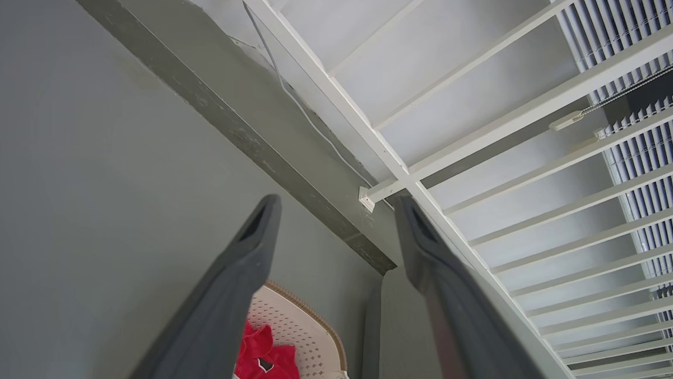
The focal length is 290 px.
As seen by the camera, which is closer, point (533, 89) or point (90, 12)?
point (90, 12)

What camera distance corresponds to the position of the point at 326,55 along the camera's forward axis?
36.06 inches

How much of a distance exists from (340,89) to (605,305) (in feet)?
4.693

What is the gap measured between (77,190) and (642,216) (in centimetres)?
151.4

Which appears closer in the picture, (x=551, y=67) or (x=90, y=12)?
(x=90, y=12)

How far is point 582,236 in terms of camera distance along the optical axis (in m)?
1.102

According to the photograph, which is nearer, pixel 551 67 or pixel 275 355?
pixel 275 355

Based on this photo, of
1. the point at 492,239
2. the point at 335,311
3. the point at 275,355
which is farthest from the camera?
the point at 492,239

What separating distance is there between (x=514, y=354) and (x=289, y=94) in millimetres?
910

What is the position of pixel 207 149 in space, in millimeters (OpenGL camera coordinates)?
(-294, 92, -645)

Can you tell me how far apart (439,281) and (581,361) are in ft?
6.422

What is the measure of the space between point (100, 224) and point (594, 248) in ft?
4.920

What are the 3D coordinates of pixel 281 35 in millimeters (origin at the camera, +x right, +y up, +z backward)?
(-129, 364, -667)

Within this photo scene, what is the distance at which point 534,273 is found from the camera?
1202mm

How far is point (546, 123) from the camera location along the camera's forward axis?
91.1 centimetres

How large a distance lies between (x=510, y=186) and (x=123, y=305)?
971 millimetres

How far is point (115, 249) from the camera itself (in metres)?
0.419

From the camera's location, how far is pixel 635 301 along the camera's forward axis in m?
1.148

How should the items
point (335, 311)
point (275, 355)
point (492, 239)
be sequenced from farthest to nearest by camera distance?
point (492, 239) > point (335, 311) > point (275, 355)

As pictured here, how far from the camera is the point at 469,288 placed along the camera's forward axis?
0.070 metres

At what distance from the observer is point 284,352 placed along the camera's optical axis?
521mm

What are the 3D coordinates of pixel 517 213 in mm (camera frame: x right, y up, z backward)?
(708, -93, -1133)

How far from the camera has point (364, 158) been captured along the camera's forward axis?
1100 millimetres
